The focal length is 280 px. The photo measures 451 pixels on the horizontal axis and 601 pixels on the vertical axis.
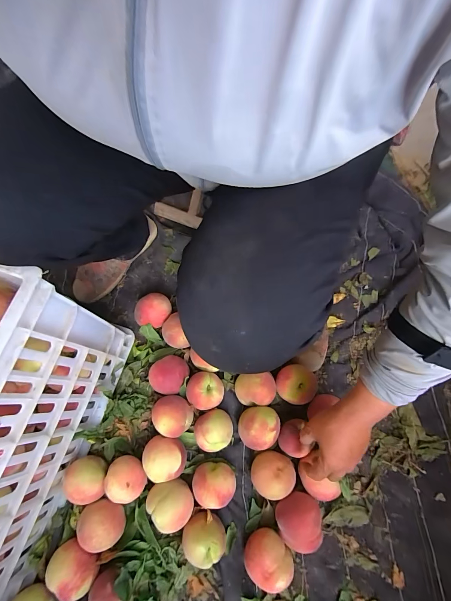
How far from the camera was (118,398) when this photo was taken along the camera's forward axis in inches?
21.01

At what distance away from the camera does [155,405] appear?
1.689ft

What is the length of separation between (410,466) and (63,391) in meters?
0.616

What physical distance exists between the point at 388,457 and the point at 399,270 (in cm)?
38.8

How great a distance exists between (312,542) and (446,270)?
43.9 cm

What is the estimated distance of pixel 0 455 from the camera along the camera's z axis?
0.332 m

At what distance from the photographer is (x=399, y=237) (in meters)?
0.667

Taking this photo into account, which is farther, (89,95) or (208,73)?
(89,95)

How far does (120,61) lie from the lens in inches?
6.30

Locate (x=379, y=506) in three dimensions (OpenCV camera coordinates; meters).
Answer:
(0.272, 0.367, 0.481)

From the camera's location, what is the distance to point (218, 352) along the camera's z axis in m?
0.213

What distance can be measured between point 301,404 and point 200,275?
0.405m

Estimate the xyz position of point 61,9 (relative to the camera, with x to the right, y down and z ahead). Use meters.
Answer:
(-0.087, -0.154, 0.156)

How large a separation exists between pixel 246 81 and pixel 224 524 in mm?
595

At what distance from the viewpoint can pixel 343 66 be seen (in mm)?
137

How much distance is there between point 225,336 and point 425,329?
0.204m

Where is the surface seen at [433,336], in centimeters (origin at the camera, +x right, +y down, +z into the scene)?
(19.7, 3.5, 26.6)

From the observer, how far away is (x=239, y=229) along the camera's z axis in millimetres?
217

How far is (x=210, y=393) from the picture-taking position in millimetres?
505

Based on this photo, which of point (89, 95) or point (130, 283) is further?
point (130, 283)

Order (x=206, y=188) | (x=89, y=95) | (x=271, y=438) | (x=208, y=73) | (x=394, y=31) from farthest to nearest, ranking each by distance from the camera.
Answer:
(x=271, y=438), (x=206, y=188), (x=89, y=95), (x=208, y=73), (x=394, y=31)

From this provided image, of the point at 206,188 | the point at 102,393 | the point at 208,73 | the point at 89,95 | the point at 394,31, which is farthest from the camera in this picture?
the point at 102,393

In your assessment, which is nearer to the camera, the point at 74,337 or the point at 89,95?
the point at 89,95
